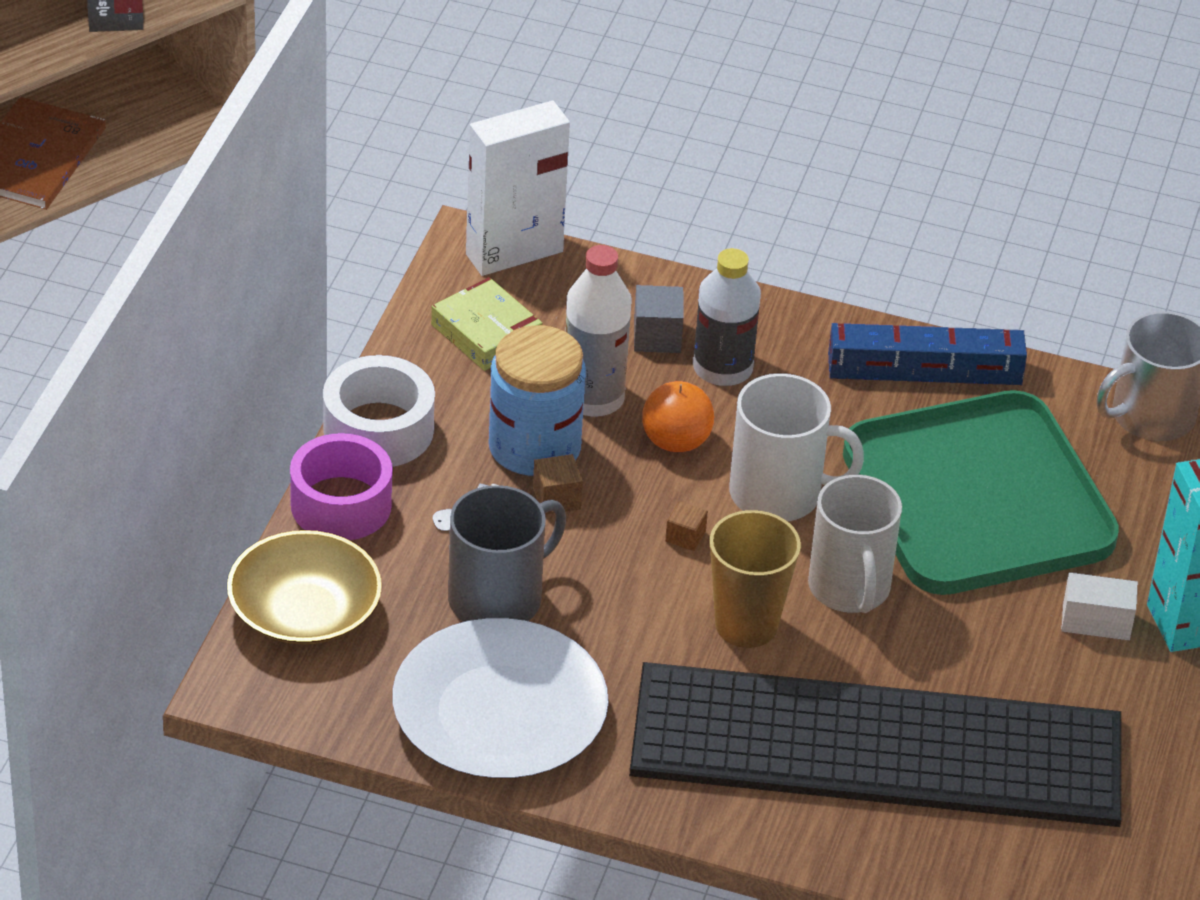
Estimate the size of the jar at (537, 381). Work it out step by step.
Physical size ≈ 12.7 cm
Opposite edges: (535, 459), (540, 325)
Apparent size = √((540 - 535)² + (459 - 325)²) = 134 px
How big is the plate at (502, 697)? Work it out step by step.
Physical size ≈ 19.1 cm
Opposite edges: (393, 697), (607, 697)
Apparent size = 607 - 393 = 214 px
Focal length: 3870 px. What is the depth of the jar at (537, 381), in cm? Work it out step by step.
Depth = focal length × physical size / apparent size = 3870 × 12.7 / 134 = 366.8 cm
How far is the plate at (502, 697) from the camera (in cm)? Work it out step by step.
Depth = focal length × physical size / apparent size = 3870 × 19.1 / 214 = 345.4 cm
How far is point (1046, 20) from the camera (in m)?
5.45
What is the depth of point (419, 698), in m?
3.46
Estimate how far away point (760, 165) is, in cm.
518.8
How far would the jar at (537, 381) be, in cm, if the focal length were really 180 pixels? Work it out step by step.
Depth = focal length × physical size / apparent size = 180 × 12.7 / 134 = 17.1 cm
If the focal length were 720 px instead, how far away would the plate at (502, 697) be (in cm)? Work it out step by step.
Depth = focal length × physical size / apparent size = 720 × 19.1 / 214 = 64.3 cm
